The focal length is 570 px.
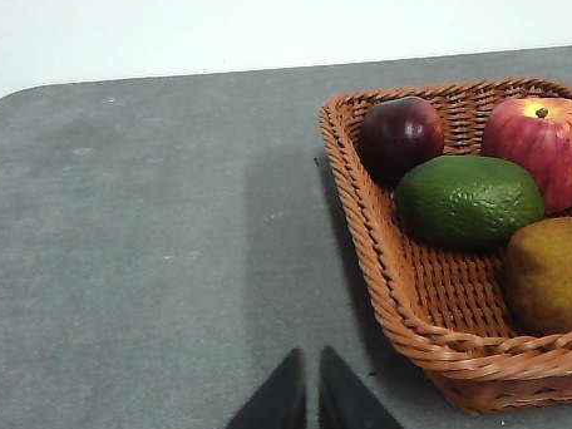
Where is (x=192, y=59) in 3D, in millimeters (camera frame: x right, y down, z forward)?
(-113, -187, 702)

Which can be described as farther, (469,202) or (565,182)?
(565,182)

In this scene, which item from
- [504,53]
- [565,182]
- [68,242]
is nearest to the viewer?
[565,182]

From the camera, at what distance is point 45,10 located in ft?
2.17

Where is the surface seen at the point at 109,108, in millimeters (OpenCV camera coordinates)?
(-189, -114, 627)

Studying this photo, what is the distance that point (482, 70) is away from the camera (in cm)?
66.8

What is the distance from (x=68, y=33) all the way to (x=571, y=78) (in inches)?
22.46

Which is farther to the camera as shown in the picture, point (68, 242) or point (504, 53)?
point (504, 53)

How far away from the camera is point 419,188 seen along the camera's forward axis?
329mm

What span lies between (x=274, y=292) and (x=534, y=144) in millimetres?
178

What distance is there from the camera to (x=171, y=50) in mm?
694

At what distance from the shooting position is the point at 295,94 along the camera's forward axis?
63.5cm

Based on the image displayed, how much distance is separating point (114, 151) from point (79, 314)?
23.1 centimetres

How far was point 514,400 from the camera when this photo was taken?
0.23 metres

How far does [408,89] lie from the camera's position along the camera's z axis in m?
0.44

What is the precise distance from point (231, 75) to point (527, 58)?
36.5 cm

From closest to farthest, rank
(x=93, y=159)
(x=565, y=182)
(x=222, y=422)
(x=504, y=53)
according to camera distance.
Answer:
(x=222, y=422)
(x=565, y=182)
(x=93, y=159)
(x=504, y=53)

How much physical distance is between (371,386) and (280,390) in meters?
0.18

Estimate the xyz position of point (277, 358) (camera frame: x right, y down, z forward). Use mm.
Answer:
(-4, 73, 289)

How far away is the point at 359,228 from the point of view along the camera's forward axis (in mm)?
274

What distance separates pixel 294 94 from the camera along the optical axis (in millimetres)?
635

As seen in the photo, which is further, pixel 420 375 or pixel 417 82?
pixel 417 82

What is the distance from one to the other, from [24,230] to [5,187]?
0.08 meters
